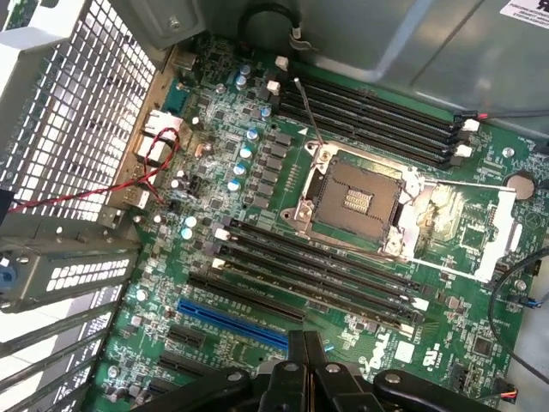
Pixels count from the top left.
**Question:** i wonder if the open processor socket is wider than 20 cm
[A] No
[B] Yes
**Answer:** [A]

**Question:** How long is it, the open processor socket?
[A] 6.8 cm
[B] 14.1 cm
**Answer:** [B]

